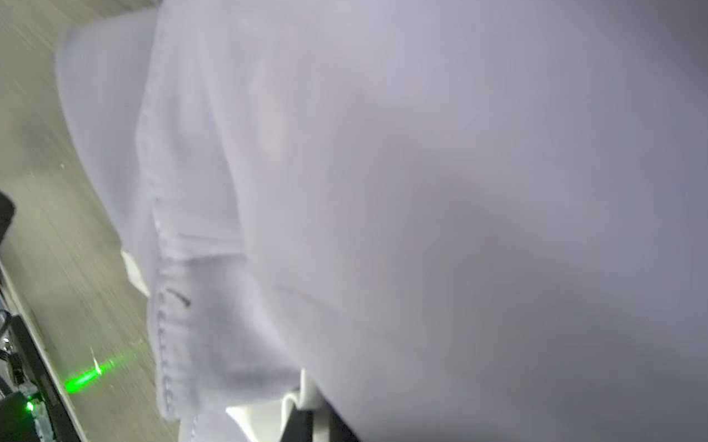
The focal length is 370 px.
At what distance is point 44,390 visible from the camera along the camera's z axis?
1.107 ft

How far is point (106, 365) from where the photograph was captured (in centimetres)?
23.5

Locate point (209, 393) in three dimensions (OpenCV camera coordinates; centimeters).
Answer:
(-4.3, 4.7, 11.0)

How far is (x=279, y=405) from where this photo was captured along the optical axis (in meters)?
0.111

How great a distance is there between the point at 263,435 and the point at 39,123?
0.742ft

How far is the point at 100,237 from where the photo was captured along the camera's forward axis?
19.6 cm

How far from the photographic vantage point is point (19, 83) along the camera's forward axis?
0.223m

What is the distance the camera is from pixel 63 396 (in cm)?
33.7

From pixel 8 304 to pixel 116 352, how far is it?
302 mm

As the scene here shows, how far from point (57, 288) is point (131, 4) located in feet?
0.791

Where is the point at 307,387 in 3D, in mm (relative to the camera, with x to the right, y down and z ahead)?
(-12, 37, 92)

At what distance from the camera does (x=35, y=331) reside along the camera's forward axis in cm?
34.9

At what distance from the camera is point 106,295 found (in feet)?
0.685

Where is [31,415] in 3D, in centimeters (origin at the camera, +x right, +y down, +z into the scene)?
(-29.0, 16.2, 32.8)

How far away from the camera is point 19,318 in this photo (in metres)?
0.374
